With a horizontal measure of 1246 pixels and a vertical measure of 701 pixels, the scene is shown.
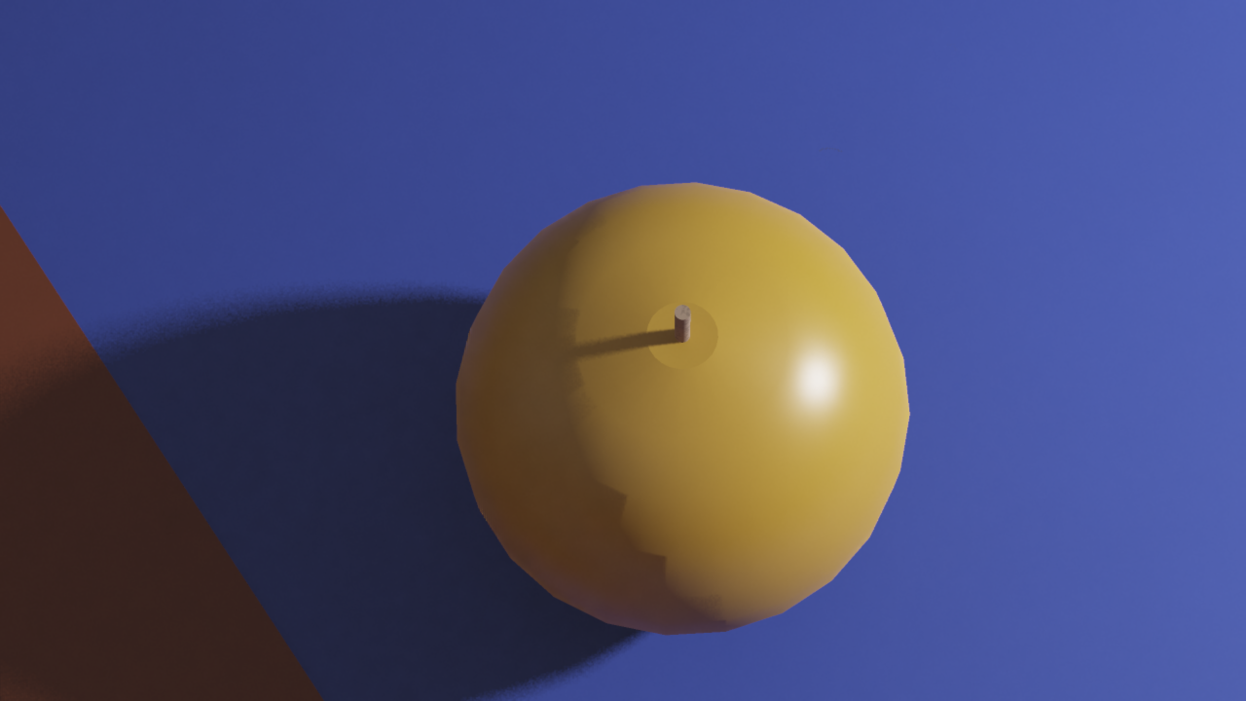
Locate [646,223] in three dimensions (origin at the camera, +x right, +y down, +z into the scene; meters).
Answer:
(0.004, -0.021, 0.319)

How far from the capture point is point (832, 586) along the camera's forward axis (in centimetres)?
36.6

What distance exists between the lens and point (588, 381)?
30.6cm

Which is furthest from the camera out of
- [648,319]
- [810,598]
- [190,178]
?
[190,178]

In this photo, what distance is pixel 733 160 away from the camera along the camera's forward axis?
1.307 feet

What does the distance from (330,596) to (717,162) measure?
0.394 feet

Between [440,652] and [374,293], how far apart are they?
3.00 inches

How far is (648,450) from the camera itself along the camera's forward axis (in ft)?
0.99

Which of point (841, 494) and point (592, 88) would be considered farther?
point (592, 88)

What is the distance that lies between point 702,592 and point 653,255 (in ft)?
0.18

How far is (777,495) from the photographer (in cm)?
30.6

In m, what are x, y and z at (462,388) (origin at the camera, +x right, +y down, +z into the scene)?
(-0.028, 0.007, 0.329)

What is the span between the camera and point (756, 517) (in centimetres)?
30.6

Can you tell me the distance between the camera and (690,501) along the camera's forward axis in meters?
0.30

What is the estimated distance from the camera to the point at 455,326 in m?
0.39

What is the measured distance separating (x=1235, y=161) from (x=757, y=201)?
0.12 meters

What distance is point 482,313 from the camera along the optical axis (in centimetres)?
33.0

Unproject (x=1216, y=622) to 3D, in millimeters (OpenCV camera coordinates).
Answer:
(113, 52, 362)

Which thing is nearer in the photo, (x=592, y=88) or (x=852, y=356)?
(x=852, y=356)

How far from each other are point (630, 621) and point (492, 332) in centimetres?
5.5

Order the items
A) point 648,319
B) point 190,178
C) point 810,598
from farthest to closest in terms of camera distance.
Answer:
point 190,178, point 810,598, point 648,319

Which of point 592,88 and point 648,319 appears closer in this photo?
point 648,319

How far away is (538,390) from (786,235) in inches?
1.98
